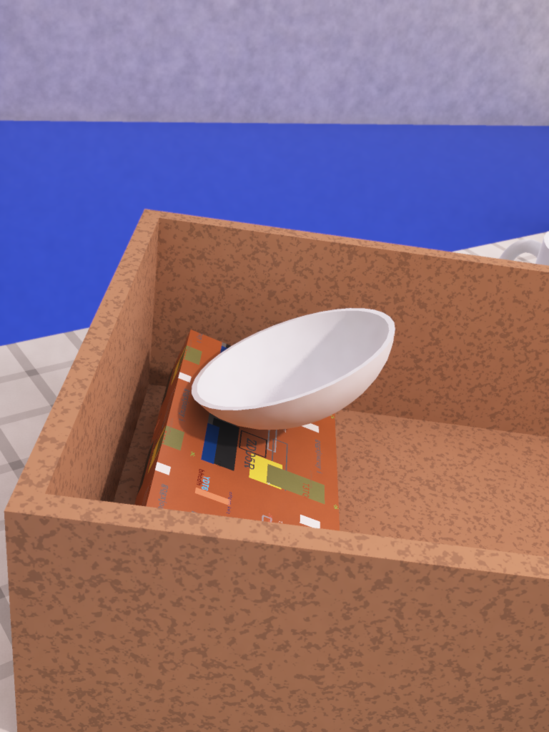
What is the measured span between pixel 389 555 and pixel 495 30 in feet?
13.63

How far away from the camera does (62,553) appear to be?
0.27 metres

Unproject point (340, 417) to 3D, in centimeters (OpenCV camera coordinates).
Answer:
(4.3, 3.4, 53.0)

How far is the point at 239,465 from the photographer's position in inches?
15.67

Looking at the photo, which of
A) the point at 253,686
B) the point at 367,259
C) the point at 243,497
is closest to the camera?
the point at 253,686

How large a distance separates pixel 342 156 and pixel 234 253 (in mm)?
3098

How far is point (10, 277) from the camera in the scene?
2.18 metres

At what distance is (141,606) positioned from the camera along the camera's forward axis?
0.28 meters

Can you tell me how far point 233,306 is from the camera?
50.0 centimetres

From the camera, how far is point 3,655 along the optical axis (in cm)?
35.3

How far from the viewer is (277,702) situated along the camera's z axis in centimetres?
30.6

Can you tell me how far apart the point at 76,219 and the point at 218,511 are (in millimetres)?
2329

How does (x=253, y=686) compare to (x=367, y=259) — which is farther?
(x=367, y=259)

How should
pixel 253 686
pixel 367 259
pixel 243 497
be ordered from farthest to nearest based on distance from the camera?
pixel 367 259, pixel 243 497, pixel 253 686

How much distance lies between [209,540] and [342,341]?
0.21m

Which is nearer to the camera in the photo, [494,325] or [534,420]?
[494,325]

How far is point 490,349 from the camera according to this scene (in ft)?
1.67

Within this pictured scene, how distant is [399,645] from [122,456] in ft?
0.70

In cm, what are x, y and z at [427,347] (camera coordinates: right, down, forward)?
(9.6, -1.1, 51.0)

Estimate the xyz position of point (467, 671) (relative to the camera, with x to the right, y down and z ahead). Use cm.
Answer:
(7.0, 11.0, 29.3)

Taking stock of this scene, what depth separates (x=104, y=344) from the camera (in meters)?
0.35

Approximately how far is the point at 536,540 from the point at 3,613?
0.28 m

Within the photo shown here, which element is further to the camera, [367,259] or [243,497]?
[367,259]
